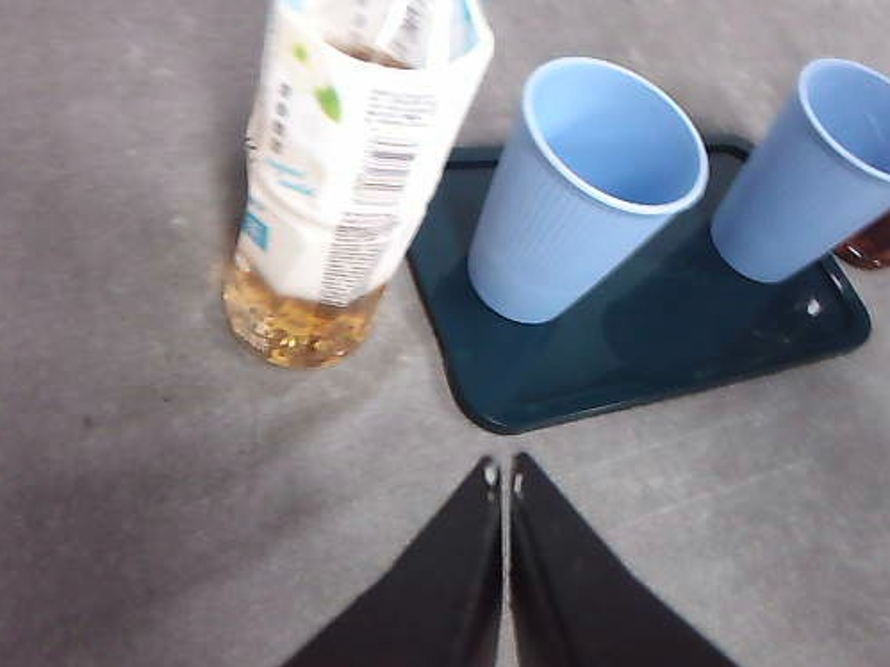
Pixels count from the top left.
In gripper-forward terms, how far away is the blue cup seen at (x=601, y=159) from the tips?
About 270 mm

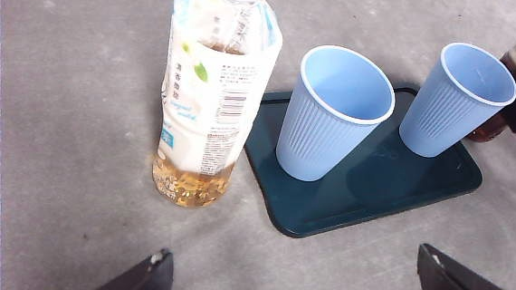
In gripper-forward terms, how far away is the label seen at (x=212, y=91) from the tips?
About 125 mm

